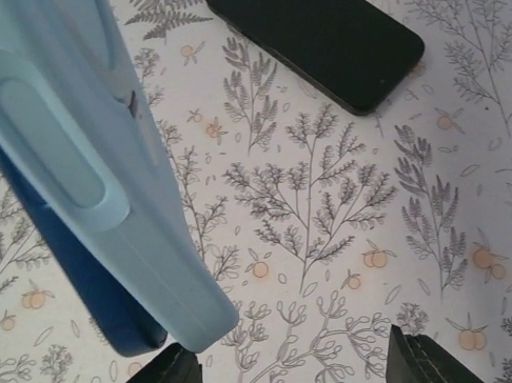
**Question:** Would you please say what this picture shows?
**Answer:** It shows a blue plastic object and a black phone-like object over a pale surface with a botanical print, with dark gripper tips at the bottom.

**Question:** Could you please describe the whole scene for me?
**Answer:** A light blue and dark blue plastic object is close to the camera on the left, above a pale surface printed with leafy sprigs and small orange fruits. A black, rounded rectangular object that looks like a phone lies on the surface near the top. Dark gripper tips are visible along the bottom edge.

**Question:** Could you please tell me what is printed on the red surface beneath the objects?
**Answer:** The surface is whitish, not red; it has plants and orange fruits.

**Question:** Relative to the hand, does the point located at (83, 282) fall on the left or right?
**Answer:** Left.

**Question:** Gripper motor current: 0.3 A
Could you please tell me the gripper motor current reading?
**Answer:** 0.3 A

